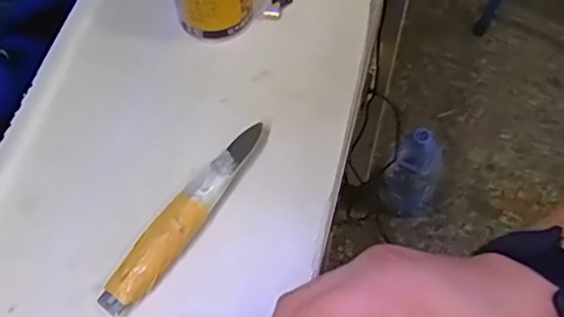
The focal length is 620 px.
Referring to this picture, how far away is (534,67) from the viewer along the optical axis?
4.443ft

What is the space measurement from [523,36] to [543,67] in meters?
0.098

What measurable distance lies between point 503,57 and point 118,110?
108.7 centimetres

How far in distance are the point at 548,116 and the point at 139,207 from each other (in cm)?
108.9

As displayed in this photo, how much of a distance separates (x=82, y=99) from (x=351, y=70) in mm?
218

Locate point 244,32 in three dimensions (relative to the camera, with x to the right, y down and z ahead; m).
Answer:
(-0.032, -0.108, 0.519)

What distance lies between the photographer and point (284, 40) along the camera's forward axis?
0.516 meters

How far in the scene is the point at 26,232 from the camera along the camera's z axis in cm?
44.6

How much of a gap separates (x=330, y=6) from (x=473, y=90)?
885mm

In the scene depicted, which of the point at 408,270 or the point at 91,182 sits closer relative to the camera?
the point at 408,270

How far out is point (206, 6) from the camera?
0.478 m

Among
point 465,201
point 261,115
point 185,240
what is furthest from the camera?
point 465,201

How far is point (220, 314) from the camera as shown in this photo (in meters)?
0.425

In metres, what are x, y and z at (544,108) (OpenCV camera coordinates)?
(0.562, -0.108, 1.312)

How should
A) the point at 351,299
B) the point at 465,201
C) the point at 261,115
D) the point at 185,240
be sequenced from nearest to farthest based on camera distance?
the point at 351,299
the point at 185,240
the point at 261,115
the point at 465,201

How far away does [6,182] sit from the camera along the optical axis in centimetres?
46.1

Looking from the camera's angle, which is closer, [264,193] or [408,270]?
[408,270]

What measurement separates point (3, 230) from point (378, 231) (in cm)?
84.8

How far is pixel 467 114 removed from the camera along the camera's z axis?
1.319 m

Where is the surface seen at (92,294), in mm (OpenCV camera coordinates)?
(-128, 91, 424)

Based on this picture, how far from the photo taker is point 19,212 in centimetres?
45.3

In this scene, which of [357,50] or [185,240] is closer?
[185,240]

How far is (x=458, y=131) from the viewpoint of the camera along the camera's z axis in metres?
1.290
